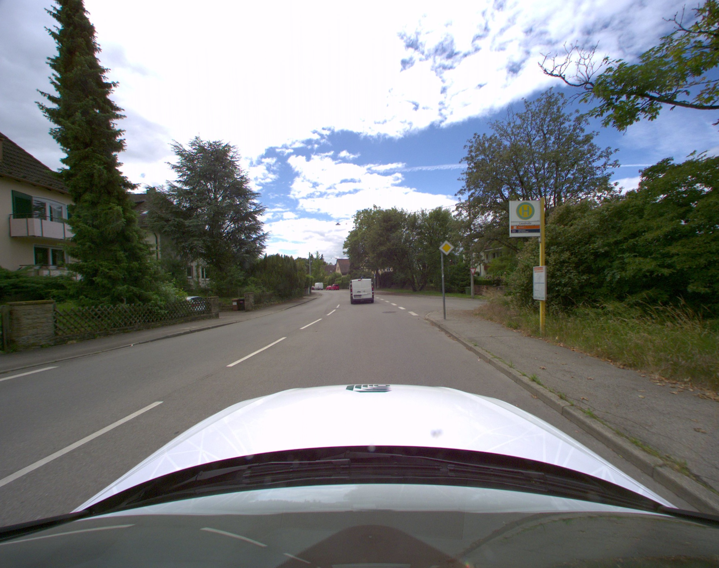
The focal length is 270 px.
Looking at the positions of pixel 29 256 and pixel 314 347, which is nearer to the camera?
pixel 314 347

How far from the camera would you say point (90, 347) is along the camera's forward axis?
8118mm

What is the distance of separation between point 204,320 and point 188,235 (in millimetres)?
13292

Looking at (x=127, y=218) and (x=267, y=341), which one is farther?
(x=127, y=218)

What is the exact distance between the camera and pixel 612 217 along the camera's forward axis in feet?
23.8

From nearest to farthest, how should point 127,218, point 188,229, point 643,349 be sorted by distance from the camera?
point 643,349 < point 127,218 < point 188,229

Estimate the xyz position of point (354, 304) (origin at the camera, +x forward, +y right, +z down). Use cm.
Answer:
(2052, -80, 166)

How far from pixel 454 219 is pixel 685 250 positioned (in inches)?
323

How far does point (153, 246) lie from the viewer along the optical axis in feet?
40.6

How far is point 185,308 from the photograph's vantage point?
515 inches

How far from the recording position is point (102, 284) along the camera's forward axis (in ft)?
34.2

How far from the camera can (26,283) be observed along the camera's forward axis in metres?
13.0

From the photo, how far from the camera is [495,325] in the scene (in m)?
8.48

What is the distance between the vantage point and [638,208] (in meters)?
7.03

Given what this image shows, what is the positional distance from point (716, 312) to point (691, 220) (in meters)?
2.04

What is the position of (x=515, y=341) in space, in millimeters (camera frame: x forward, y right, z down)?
(6211, 3484, 1352)

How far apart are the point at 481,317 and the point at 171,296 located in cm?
1421

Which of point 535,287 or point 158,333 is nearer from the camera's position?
point 535,287

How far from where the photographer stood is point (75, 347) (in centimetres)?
806

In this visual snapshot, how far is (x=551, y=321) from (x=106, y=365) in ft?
34.1

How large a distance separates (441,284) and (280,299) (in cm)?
2188

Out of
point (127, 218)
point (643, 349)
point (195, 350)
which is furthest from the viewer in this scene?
point (127, 218)

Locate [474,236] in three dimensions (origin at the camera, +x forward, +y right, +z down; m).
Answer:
(12.81, 5.23, -2.14)
